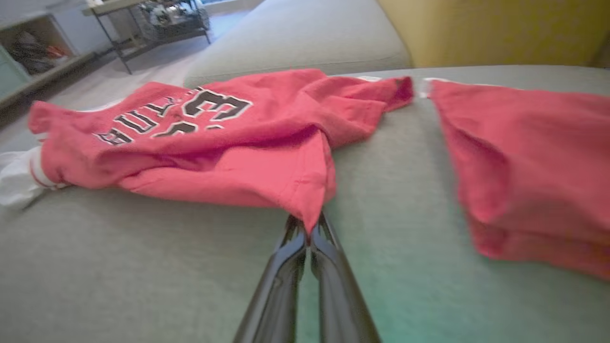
the spot at (x=49, y=66) vs the garment at pixel (x=229, y=138) nearer = garment at pixel (x=229, y=138)
depth at the spot at (x=55, y=330) (centimetres) = 13.7
point-to-point distance the garment at pixel (x=229, y=138)–the spot at (x=145, y=99) (centimetres) = 19.7
the spot at (x=509, y=251) z-depth (centimetres) = 12.1
straight-line distance the spot at (x=55, y=330) to the spot at (x=509, y=251) (centimetres) = 27.0
Euclidean distance the spot at (x=49, y=66) to the spot at (x=490, y=255) (centimetres) = 279.0
extra camera distance the spot at (x=145, y=99) compared to the spot at (x=65, y=277) (centimetres) = 12.1
